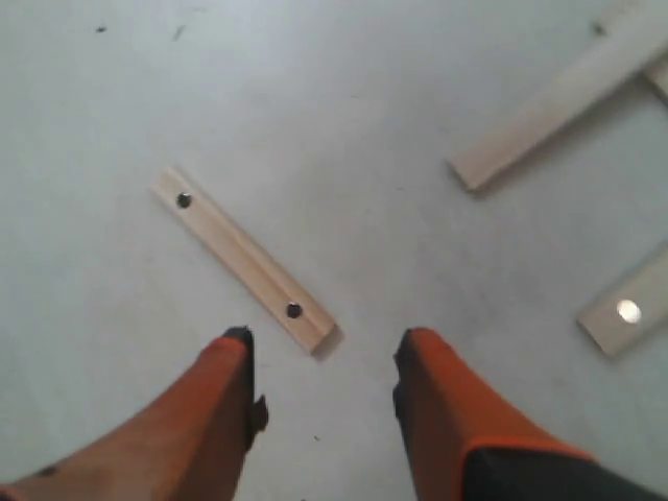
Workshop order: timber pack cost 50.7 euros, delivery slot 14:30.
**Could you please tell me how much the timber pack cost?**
50.7 euros

**Depth to the surface at (542,461), please. Use m. Roughly is fine.**
0.07 m

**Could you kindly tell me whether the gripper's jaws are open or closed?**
Open

**depth from camera for the lone stick located at (242,258)
Use m. Roughly is fine.**
0.24 m

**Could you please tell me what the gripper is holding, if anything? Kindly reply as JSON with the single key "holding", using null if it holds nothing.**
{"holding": null}

**I need the actual distance from the surface at (289,371) to the surface at (271,266), not the on-screen one. Use m. Roughly is fine.**
0.05 m

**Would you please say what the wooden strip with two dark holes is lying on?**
A pale grey surface

**Depth to the surface at (121,167), please. Use m. Roughly is fine.**
0.26 m

